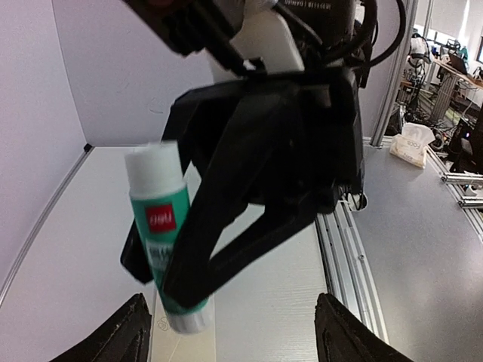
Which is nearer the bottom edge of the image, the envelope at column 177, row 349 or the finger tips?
The envelope at column 177, row 349
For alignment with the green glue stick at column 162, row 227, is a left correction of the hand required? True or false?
True
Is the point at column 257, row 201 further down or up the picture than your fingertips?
Up
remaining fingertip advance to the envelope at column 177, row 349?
About 141 millimeters
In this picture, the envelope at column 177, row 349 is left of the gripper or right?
Left
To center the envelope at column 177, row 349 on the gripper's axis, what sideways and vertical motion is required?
96 millimeters left; 332 millimeters down
